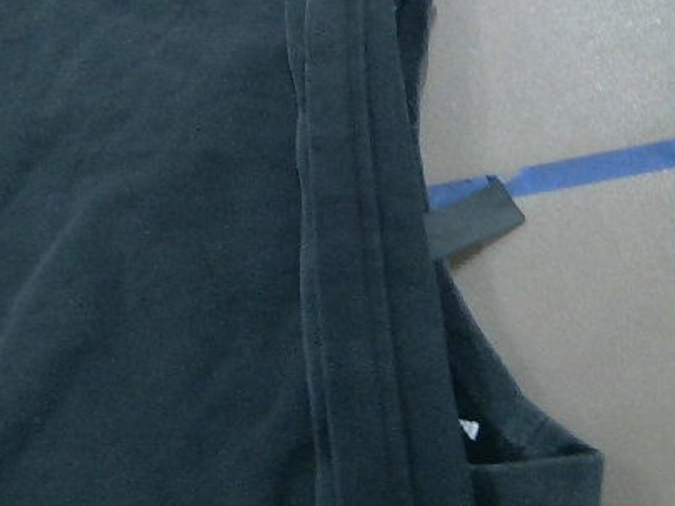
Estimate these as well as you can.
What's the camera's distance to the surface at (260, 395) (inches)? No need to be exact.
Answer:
9
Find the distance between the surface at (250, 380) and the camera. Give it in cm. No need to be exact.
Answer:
24
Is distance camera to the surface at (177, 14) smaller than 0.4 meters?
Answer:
yes
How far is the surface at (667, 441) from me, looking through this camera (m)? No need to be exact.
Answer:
0.22
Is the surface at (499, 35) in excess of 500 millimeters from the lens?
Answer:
no
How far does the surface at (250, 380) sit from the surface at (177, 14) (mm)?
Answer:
153
